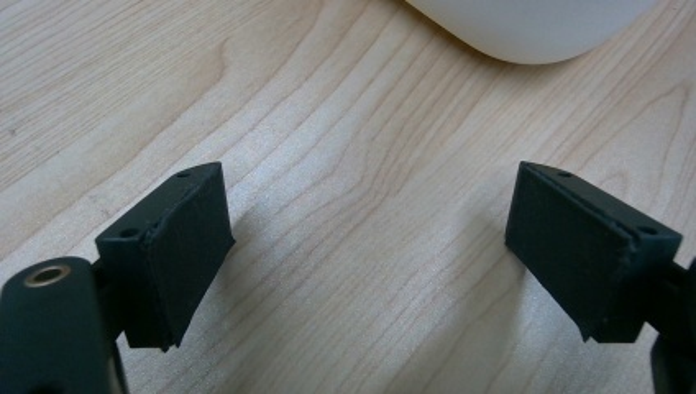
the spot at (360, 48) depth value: 5.2 inches.
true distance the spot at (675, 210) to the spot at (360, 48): 4.5 inches.
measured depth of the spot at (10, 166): 4.3 inches.
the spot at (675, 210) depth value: 4.3 inches.
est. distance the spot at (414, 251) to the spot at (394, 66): 2.7 inches.
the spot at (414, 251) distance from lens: 4.0 inches.
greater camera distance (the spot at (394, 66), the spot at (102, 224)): The spot at (394, 66).
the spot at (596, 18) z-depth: 4.2 inches.
